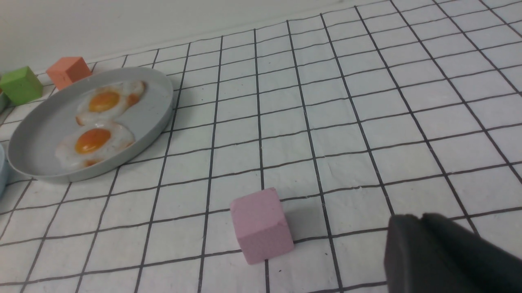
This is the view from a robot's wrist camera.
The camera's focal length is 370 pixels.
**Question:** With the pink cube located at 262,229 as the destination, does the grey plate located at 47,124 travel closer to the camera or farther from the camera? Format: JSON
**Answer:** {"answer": "closer"}

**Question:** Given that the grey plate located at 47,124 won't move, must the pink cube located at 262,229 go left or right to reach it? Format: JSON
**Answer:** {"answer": "left"}

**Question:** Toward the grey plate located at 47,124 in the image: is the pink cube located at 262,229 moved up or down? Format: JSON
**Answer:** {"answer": "up"}

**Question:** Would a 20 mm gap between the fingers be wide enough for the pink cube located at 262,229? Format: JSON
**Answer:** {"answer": false}

